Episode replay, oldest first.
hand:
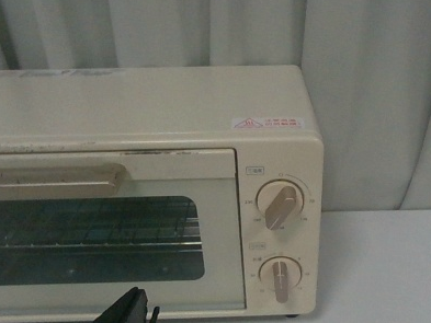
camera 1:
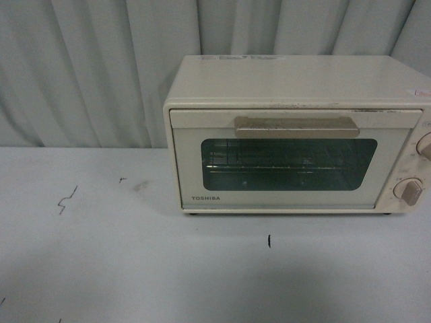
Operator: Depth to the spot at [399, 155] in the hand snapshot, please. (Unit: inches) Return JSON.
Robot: {"answer_in": 20.5}
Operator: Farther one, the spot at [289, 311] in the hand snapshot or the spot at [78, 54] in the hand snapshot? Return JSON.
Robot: {"answer": "spot at [78, 54] in the hand snapshot"}
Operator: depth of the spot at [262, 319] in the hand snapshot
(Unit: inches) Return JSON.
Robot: {"answer_in": 16.5}
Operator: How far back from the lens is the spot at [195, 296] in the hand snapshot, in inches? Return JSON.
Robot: {"answer_in": 15.3}
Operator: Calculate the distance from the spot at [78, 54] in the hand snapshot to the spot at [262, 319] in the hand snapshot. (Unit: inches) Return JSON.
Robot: {"answer_in": 13.5}
